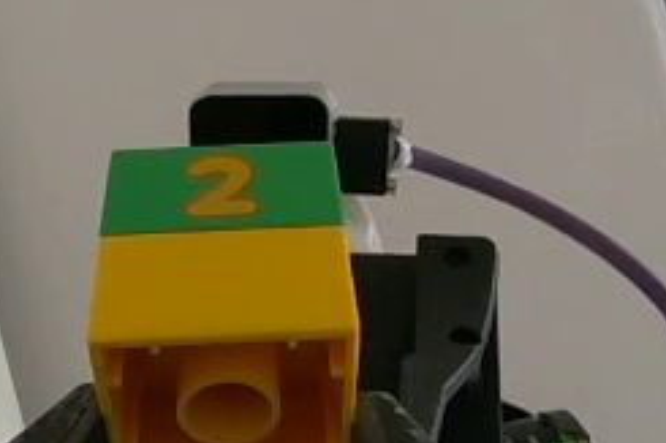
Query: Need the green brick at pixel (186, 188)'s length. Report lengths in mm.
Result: 30 millimetres
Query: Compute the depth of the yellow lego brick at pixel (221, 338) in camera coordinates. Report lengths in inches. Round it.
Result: 5 inches
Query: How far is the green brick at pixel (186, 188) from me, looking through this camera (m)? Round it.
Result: 0.14 metres
